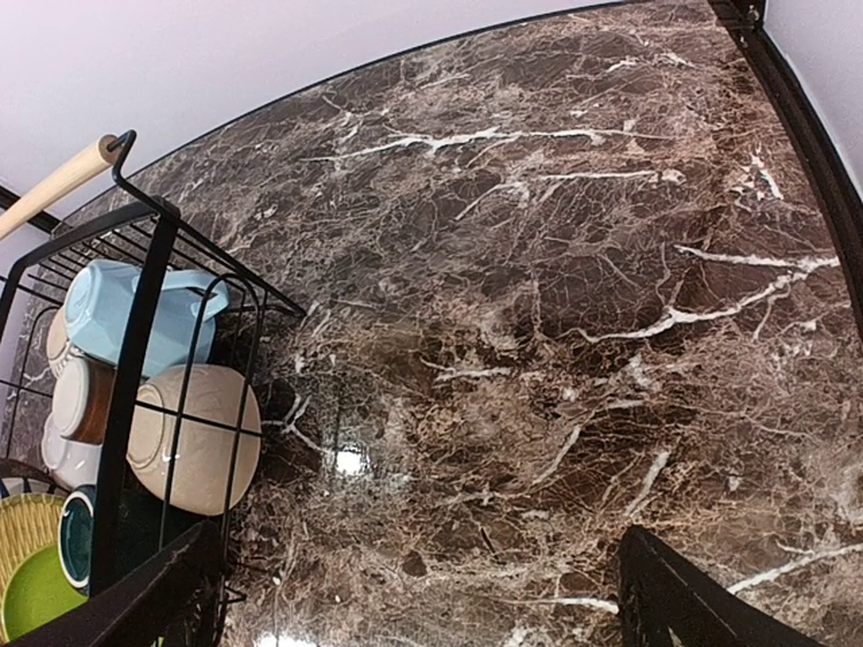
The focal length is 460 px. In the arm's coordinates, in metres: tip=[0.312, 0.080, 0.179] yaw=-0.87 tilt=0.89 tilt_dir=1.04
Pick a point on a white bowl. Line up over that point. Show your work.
White bowl: at (73, 461)
Spot straight below the gripper: (536, 519)
Error right in the image ≈ -0.379 m
Error up in the image ≈ 0.018 m
Image right, in the arm's axes = (cos(yaw), sin(yaw)) = (cos(-0.87), sin(-0.87)) = (0.645, -0.764)
Image up, in the arm's axes = (-sin(yaw), cos(yaw)) = (0.764, 0.645)
Move = error right × image right + error up × image up = -0.379 × (0.645, -0.764) + 0.018 × (0.764, 0.645) = (-0.231, 0.301) m
Target = tip + move = (0.312, 0.080) + (-0.231, 0.301) = (0.081, 0.381) m
Distance to move = √((-0.231)² + 0.301²) = 0.379 m
Lined up to begin with (within 0.02 m)? 0.379 ≥ 0.02, so no
